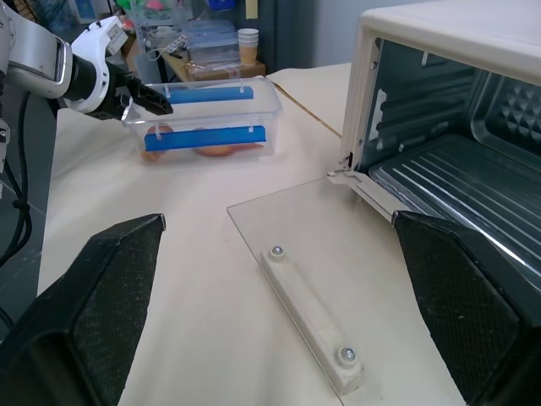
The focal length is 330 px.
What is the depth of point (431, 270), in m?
0.081
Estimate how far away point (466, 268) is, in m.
0.068
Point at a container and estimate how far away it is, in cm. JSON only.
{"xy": [228, 116], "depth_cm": 38.5}
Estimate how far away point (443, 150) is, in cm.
37.3
